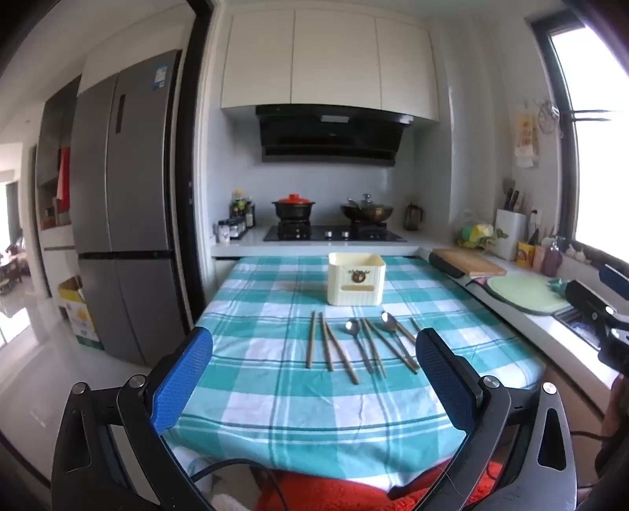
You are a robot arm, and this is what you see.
To put the fridge at (121,208) at the image centre by turning the camera, should the camera turn left or right?
Left

Which side edge, right or left, could the fridge at (121,208) reach with the shorter sideways trip?
Left

